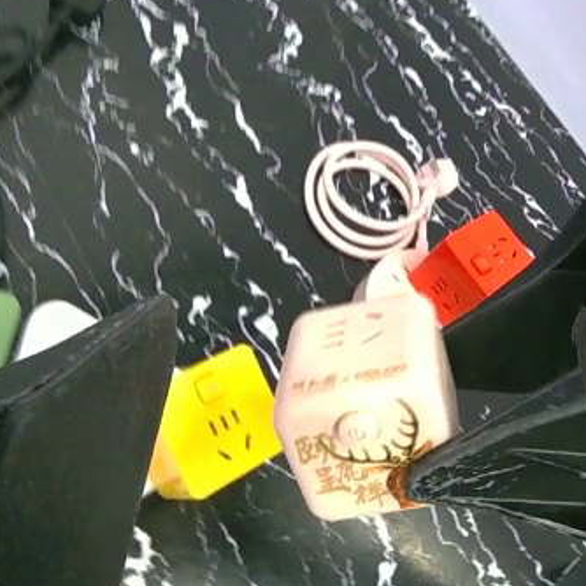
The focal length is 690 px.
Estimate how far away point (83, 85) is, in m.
0.512
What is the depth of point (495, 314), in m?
0.274
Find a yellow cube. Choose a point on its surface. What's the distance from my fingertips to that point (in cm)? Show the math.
Where the fingertips would meet: at (379, 323), depth ≈ 14.9 cm
Yellow cube: at (216, 437), depth ≈ 33.8 cm
Ahead = object depth - fingertip depth = 33.8 - 14.9 = 18.9 cm
Right of the fingertips ≈ -8.3 cm
Down from the fingertips ≈ 8.1 cm
Distance = √(ahead² + right² + down²) = √(18.9² + (-8.3)² + 8.1²) = 22.2 cm
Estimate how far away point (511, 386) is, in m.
0.289
